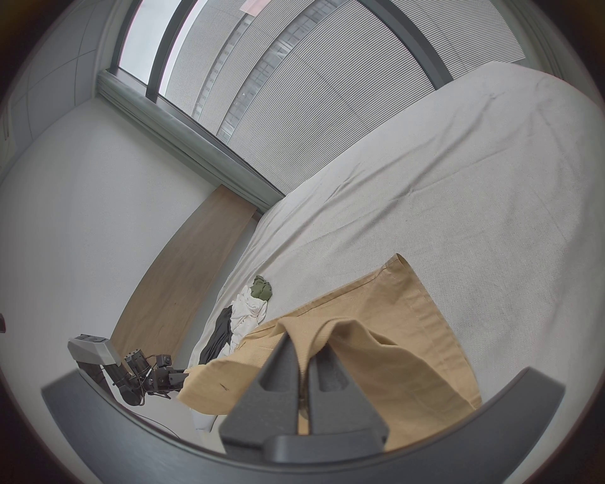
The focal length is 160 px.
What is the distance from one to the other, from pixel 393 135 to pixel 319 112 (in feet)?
1.801

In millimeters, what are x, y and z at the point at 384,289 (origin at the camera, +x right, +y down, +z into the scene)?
(122, 68, 221)

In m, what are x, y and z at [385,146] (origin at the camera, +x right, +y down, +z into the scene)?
(0.306, -0.352, 0.506)

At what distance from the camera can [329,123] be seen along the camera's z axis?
34.00 inches

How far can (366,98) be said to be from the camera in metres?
0.696

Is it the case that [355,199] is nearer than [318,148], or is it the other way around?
[355,199]

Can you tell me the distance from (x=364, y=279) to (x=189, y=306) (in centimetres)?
103.1

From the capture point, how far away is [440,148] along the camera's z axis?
0.284 meters

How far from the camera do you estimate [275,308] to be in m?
0.445

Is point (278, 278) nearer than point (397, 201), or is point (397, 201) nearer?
point (397, 201)

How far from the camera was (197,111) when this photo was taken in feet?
3.049

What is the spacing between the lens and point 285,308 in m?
0.410

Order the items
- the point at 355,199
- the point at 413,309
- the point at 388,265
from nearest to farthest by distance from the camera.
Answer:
the point at 413,309
the point at 388,265
the point at 355,199

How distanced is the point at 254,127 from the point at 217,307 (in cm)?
120.9

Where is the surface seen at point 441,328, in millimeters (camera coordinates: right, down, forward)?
(162, 100, 140)

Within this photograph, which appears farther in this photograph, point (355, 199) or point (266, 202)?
point (266, 202)

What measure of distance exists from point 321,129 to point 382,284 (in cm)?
103.3

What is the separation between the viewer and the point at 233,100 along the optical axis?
0.849m

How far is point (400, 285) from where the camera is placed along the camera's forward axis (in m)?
0.208

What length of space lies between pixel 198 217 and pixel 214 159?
45.2 cm

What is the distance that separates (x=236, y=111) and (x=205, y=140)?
0.319m

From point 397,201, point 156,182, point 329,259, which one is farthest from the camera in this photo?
point 156,182

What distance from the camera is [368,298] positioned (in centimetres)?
23.5
